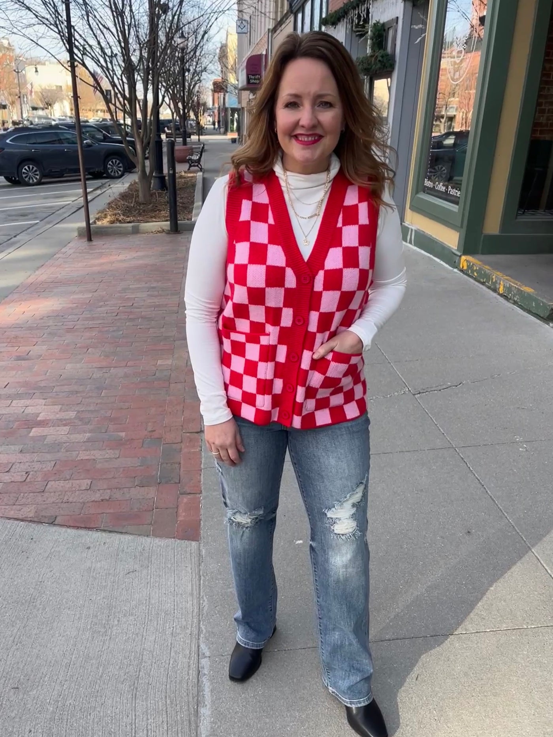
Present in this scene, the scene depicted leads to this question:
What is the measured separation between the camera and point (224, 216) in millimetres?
1669

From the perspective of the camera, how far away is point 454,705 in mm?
2045

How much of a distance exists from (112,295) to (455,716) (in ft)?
19.9

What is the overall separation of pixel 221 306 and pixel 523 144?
572cm

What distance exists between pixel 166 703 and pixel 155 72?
42.0 feet

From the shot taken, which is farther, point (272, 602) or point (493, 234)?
point (493, 234)

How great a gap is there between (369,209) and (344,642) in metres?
1.29

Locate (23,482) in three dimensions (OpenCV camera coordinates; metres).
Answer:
(-1.40, 0.63, 3.47)

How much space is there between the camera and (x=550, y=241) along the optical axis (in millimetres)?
6809

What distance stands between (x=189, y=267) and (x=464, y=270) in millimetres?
5459

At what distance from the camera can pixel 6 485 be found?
3439 mm

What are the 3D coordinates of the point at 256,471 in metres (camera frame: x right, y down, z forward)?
(-0.06, 0.31, 1.87)

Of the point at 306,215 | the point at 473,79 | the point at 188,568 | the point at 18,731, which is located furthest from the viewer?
the point at 473,79

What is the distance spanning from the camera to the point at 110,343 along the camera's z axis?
5.63m

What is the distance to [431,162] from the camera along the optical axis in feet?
26.0

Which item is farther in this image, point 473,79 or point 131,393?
point 473,79

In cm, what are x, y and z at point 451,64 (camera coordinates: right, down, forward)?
(202, -352, 727)

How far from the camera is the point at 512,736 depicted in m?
1.92

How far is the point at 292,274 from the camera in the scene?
164cm

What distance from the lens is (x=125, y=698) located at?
2.11m

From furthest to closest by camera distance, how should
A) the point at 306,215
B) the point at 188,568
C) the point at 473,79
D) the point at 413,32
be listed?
the point at 413,32 > the point at 473,79 > the point at 188,568 > the point at 306,215

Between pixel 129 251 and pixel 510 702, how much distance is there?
8730 millimetres

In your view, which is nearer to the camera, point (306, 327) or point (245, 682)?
point (306, 327)
